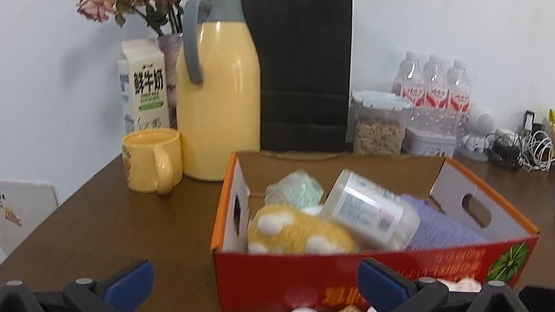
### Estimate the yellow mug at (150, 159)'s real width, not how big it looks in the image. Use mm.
Probably around 93 mm.

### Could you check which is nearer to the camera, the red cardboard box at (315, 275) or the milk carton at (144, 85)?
That's the red cardboard box.

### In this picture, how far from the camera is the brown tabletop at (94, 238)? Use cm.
Close to 36.0 cm.

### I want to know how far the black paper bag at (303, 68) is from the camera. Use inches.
I'd estimate 22.4 in.

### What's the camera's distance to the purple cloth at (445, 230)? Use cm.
Close to 28.9 cm.

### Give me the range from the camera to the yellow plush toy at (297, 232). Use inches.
Depth: 10.7 in.

